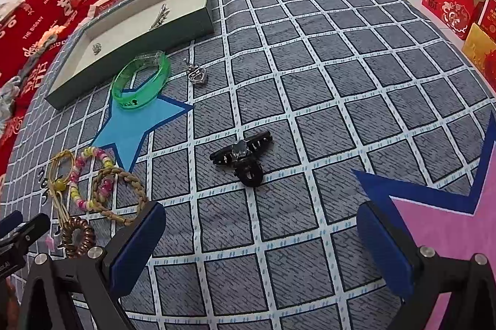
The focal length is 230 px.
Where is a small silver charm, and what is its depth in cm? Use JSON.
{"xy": [197, 74], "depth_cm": 20.4}
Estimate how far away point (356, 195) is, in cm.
12.8
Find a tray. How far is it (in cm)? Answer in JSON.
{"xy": [121, 31], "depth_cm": 32.0}
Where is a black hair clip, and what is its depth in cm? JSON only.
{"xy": [240, 155], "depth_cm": 13.9}
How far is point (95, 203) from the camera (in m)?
0.15
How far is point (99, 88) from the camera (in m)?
0.25
